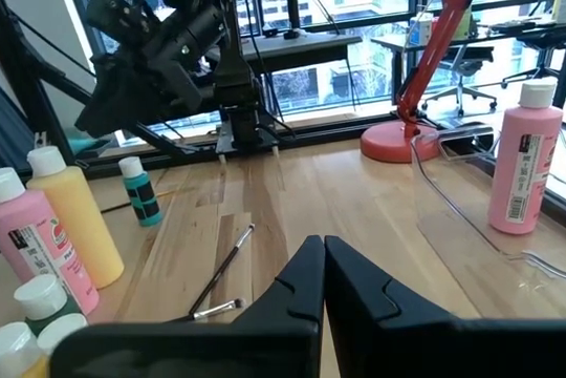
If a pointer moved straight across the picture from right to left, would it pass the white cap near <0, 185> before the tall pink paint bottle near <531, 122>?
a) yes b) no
b
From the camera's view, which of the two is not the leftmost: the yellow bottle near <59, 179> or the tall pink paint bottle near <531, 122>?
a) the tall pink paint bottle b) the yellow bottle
a
